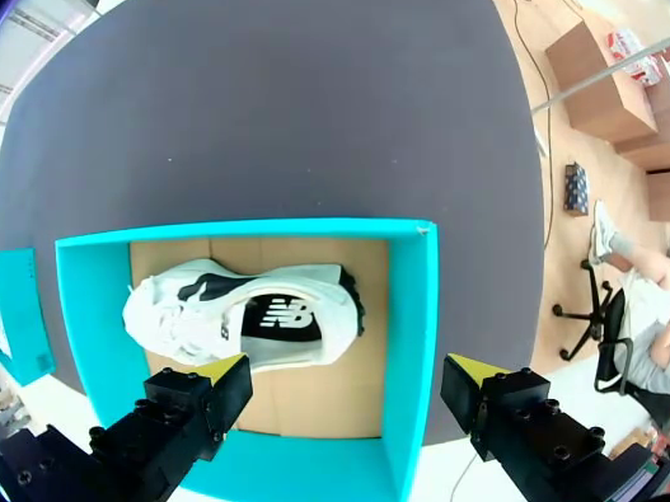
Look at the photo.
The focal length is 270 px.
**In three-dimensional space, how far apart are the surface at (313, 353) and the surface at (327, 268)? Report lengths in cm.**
approx 9.7cm

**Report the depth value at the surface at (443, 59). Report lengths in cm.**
The depth is 28.8cm.

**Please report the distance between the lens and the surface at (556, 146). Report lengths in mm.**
It's 1015mm away.

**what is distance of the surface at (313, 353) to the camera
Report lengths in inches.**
That's 8.7in.

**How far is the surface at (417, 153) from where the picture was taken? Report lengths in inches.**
The depth is 11.7in.

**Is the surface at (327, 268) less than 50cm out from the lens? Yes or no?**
yes

